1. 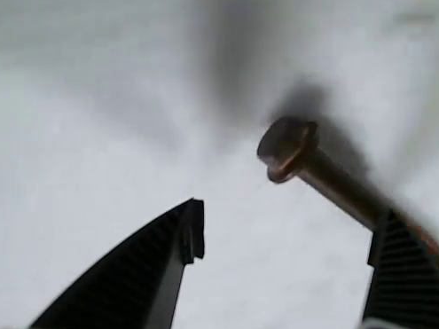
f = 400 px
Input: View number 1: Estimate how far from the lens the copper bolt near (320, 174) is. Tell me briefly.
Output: The camera is 118 millimeters from the copper bolt near (320, 174).
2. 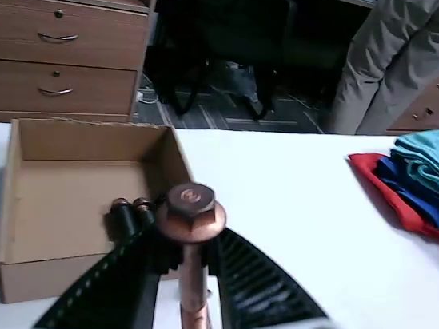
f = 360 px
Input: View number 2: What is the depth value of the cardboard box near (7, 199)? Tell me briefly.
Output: 258 millimeters from the camera.
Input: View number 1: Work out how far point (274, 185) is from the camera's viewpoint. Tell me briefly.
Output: The depth is 137 millimeters.
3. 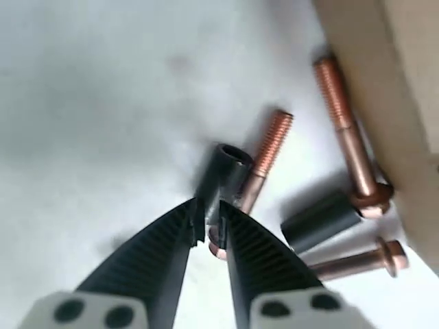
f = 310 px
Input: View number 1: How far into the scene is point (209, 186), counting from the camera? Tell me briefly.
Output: Maybe 144 millimeters.
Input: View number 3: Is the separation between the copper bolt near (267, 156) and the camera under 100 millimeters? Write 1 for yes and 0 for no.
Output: 0
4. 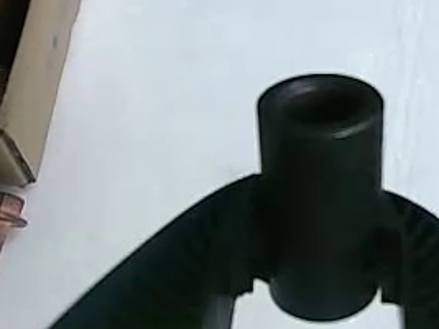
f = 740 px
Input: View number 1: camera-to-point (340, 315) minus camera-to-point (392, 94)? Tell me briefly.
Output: That's about 47 millimeters.
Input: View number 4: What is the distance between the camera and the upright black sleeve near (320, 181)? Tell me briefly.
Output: Estimated at 117 millimeters.
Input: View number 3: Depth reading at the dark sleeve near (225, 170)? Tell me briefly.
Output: Its depth is about 129 millimeters.
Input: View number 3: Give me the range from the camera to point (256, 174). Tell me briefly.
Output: 138 millimeters.
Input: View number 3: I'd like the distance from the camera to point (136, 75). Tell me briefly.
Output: Maybe 125 millimeters.
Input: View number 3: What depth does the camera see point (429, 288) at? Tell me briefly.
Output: About 169 millimeters.
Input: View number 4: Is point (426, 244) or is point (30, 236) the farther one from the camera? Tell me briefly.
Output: Point (30, 236) is further.
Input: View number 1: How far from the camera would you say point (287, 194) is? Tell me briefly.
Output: It's about 137 millimeters away.
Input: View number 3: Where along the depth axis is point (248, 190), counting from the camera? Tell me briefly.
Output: Point (248, 190) sits about 141 millimeters away.
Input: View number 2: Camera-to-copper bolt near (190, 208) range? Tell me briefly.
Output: It's about 104 millimeters away.
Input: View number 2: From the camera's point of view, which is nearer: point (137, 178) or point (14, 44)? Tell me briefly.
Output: I'd say point (137, 178).
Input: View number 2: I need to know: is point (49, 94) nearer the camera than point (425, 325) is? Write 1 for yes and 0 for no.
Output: 0
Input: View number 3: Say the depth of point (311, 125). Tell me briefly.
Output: I'd estimate 133 millimeters.
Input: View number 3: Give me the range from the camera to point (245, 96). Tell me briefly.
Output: Roughly 128 millimeters.
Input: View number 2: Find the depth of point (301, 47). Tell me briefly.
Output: It's 2014 millimeters away.
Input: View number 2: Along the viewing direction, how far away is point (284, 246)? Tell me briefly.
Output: I'd estimate 375 millimeters.
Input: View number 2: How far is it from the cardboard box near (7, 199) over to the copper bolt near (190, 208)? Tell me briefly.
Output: 213 millimeters or so.
